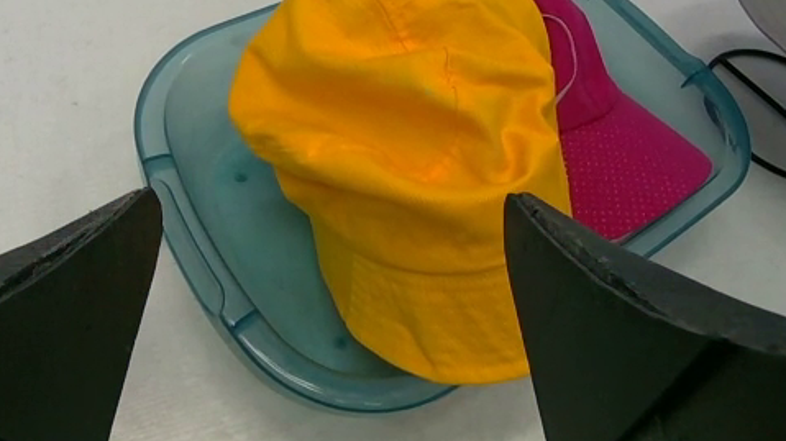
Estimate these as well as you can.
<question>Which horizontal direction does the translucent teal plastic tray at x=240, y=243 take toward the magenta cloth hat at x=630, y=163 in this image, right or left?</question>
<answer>Right</answer>
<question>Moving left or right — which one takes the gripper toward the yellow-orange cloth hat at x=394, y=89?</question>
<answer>Right</answer>
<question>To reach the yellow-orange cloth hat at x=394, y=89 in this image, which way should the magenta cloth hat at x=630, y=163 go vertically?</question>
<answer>Up</answer>
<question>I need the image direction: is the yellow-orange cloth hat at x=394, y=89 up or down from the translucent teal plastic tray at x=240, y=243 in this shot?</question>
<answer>Up</answer>
